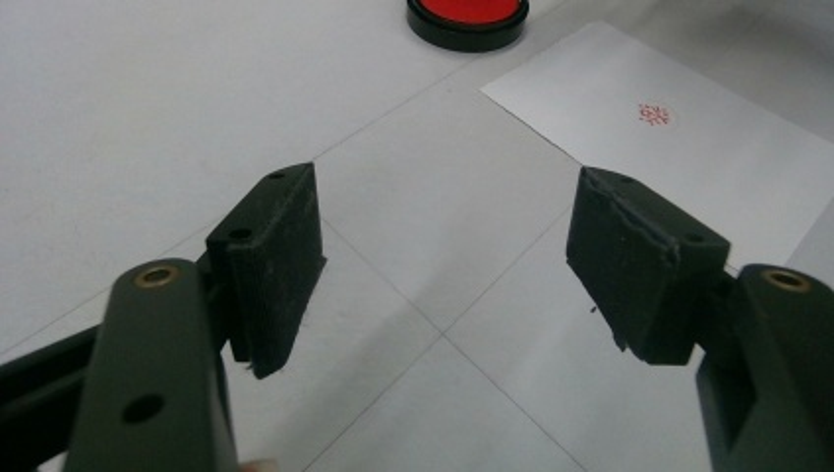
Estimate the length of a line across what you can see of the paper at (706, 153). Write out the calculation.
Actual size: about 14.5 cm
Edges: (551, 48), (812, 225)
Size in pixels = sqrt((812 - 551)^2 + (225 - 48)^2) = 315 px
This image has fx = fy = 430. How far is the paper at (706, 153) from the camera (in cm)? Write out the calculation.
Distance from the camera = focal length * actual size / size in pixels = 430 * 14.5 / 315 = 19.8 cm
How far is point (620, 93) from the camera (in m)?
0.216
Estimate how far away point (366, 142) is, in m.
0.188
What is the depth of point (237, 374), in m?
0.131
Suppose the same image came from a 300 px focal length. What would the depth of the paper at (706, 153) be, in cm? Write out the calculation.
Distance from the camera = focal length * actual size / size in pixels = 300 * 14.5 / 315 = 13.8 cm
